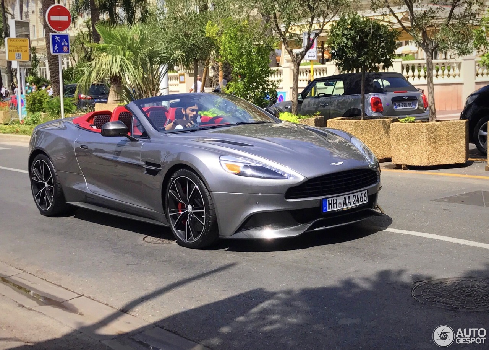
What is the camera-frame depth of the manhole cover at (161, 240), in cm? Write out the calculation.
Opposite edges: (143, 238), (175, 243)
Actual span across the line of sight ~ 32.6 cm
Span in pixels = sqrt((175 - 143)**2 + (243 - 238)**2) = 32 px
Focal length ~ 660 px
Depth = focal length * actual span / span in pixels = 660 * 32.6 / 32 = 672.4 cm
